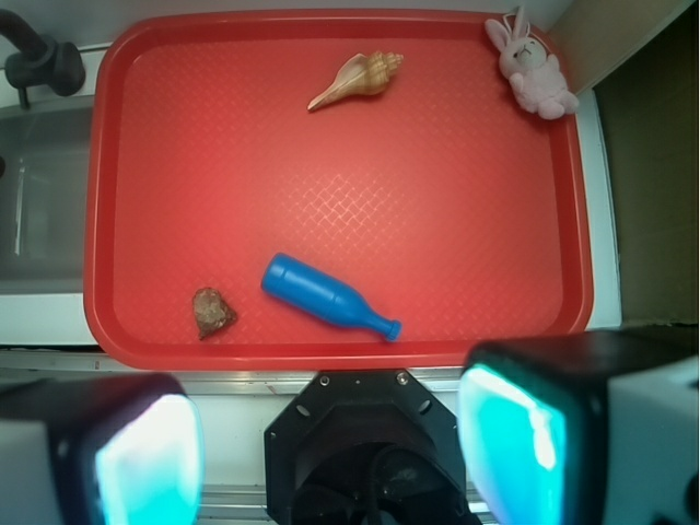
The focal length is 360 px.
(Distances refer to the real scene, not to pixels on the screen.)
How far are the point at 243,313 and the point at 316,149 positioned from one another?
0.152 meters

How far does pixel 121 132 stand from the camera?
310 millimetres

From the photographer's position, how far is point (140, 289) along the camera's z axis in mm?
296

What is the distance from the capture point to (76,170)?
30.7 cm

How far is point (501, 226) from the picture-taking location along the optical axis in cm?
30.8

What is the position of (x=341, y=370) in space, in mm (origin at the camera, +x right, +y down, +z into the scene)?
(7, 80, 282)

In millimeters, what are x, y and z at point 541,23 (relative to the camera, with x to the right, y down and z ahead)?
(194, -226, 310)

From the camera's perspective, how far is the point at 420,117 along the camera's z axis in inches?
12.35

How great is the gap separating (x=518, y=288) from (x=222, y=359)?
25.2 cm

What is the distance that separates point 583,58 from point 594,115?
61 mm

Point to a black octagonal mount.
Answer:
(365, 438)

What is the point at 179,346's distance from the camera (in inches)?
11.44

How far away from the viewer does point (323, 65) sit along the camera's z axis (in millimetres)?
316

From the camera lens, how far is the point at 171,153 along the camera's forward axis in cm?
30.8

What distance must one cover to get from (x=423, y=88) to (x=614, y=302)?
0.260 m
